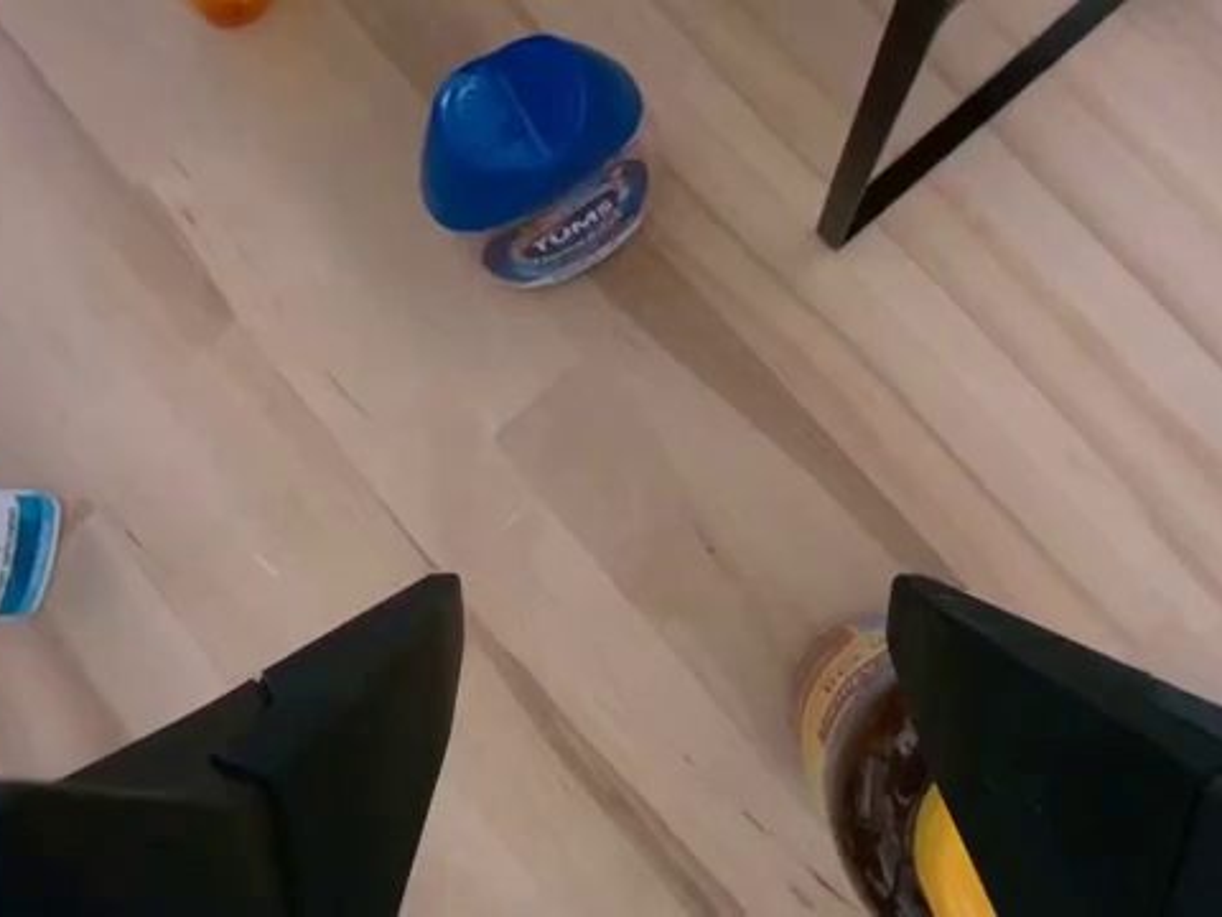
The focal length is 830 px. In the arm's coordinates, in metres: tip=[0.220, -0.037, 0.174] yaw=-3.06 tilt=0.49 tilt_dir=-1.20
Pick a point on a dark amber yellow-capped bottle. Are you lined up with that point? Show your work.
Dark amber yellow-capped bottle: pixel (882, 765)
Going straight down, the gripper lands at: (716, 571)
Gap right in the image: about 0.039 m
Gap up in the image: about -0.040 m
Image right, in the arm's axes = (cos(yaw), sin(yaw)) = (cos(-3.06), sin(-3.06)) = (-0.997, -0.082)
Image up, in the arm's axes = (-sin(yaw), cos(yaw)) = (0.082, -0.997)
Move = gap right * image right + gap up * image up = 0.039 * (-0.997, -0.082) + (-0.040) * (0.082, -0.997) = (-0.042, 0.037) m
New position = tip + move = (0.220, -0.037) + (-0.042, 0.037) = (0.178, 0.000) m
Length of the move = sqrt((-0.042)^2 + 0.037^2) = 0.056 m
Lined up (within 0.02 m)? 0.056 >= 0.02, so no
